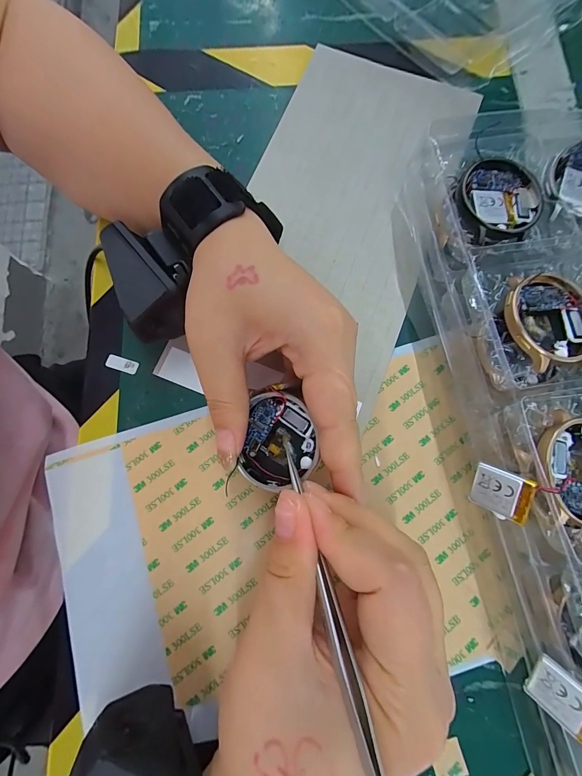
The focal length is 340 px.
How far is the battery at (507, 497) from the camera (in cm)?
14.2
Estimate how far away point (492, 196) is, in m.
0.17
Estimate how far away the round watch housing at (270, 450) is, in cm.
15.4
